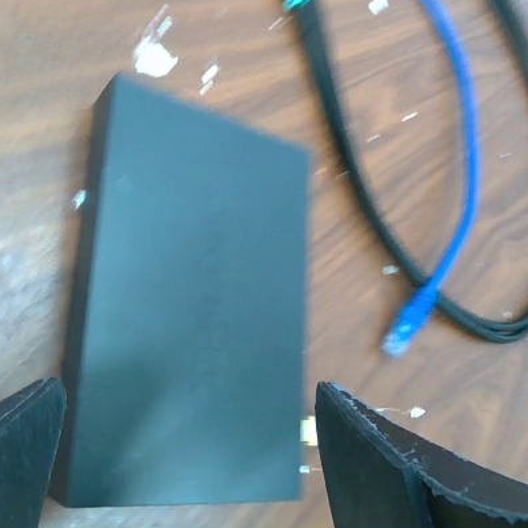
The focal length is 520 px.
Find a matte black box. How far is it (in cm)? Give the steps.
Location: (186, 336)
Endpoints: (174, 503), (191, 105)
Span in pixels = √((191 - 174)² + (503 - 105)²) = 398 px
Actual span ≈ 15.6 cm
Distance = focal length · actual span / span in pixels = 520 · 15.6 / 398 = 20.4 cm
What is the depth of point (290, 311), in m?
0.23
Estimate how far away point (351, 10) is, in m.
0.32
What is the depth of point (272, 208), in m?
0.23
